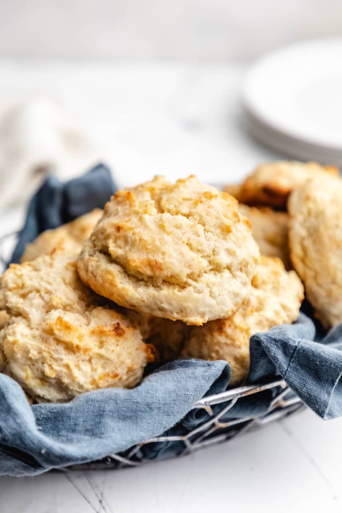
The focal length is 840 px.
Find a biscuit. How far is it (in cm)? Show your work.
Pixel: (172, 251)
Edge pixels: (84, 245), (258, 259)
Size in the image = √((258 − 84)² + (259 − 245)²) = 175 px
True size ≈ 7.2 cm
Depth = focal length × true size ÷ size in the image = 840 × 7.2 ÷ 175 = 34.6 cm
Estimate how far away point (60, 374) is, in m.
0.334
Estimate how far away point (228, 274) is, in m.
0.345
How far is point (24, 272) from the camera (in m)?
0.360
